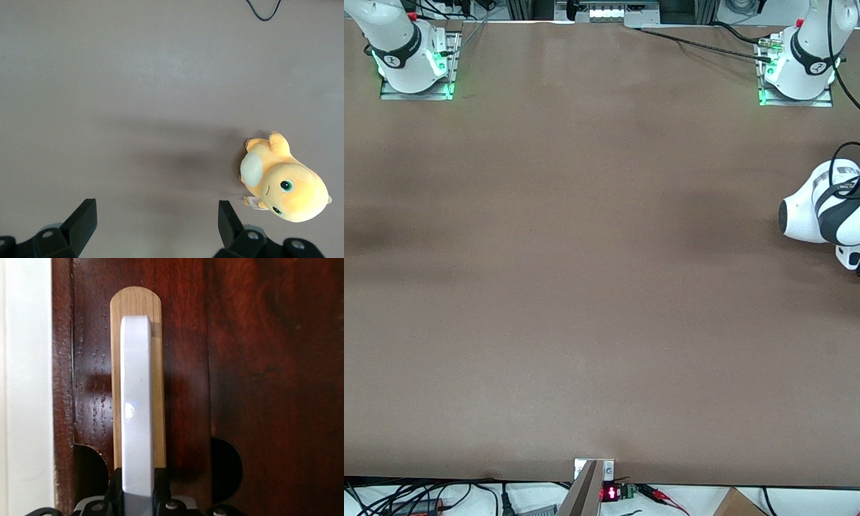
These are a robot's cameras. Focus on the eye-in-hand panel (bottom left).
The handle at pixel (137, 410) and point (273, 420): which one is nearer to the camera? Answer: the handle at pixel (137, 410)
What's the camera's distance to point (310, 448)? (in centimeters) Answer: 18.3 centimeters
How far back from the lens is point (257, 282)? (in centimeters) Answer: 17.9 centimeters
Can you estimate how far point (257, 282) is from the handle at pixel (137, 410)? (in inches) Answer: 4.4 inches
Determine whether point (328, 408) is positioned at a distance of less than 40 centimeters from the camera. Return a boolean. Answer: true
